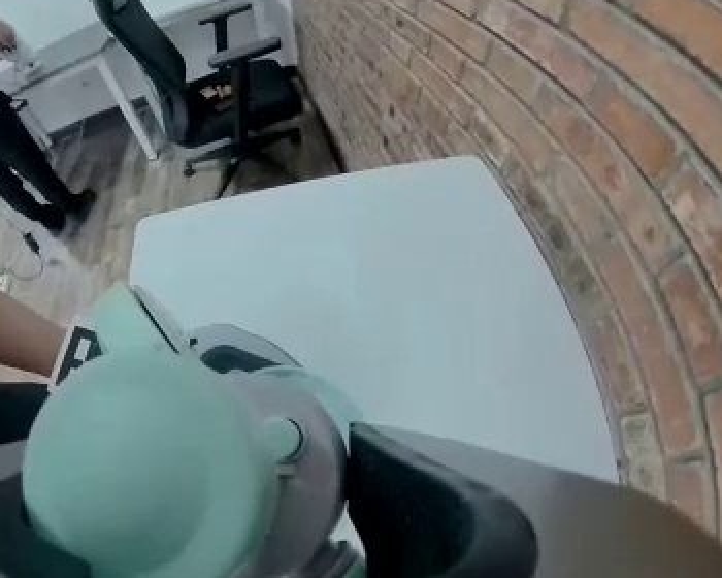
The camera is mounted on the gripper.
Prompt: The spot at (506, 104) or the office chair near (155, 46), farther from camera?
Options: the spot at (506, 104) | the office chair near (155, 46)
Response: the office chair near (155, 46)

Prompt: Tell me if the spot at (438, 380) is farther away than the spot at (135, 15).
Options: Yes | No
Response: No

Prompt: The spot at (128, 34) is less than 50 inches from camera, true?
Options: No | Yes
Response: Yes

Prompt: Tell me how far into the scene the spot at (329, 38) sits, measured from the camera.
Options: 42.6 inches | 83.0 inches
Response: 42.6 inches

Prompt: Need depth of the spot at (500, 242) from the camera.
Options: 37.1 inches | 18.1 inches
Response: 18.1 inches

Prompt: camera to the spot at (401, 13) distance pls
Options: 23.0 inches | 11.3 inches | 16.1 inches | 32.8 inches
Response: 23.0 inches

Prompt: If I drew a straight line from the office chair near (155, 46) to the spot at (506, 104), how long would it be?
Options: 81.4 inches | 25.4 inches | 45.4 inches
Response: 45.4 inches

